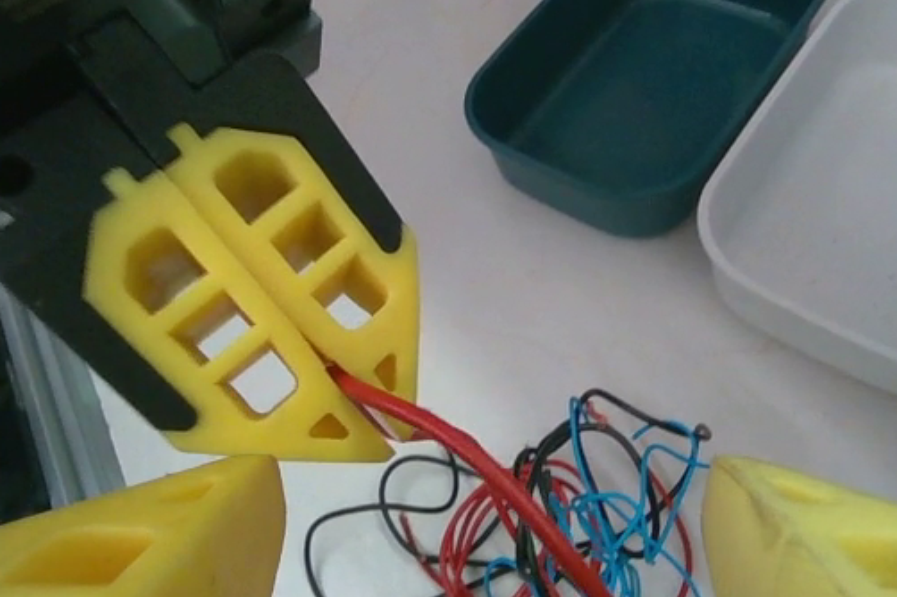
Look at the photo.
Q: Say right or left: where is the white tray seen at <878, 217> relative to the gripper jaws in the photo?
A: right
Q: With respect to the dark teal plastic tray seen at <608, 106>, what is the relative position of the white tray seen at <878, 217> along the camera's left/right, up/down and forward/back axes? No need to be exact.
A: 14 cm to the right, 8 cm down, 9 cm back
